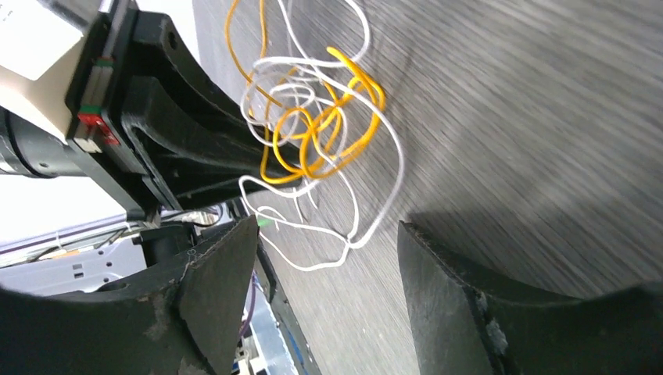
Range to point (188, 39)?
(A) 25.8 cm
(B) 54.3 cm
(B)
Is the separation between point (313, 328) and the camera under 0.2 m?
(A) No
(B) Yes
(A)
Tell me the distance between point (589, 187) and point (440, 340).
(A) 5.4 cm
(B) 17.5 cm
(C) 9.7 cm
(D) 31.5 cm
(A)
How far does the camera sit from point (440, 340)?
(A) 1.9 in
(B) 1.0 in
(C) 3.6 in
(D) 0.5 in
(C)
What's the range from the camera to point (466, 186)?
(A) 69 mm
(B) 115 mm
(B)
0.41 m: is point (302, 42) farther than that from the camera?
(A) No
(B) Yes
(A)
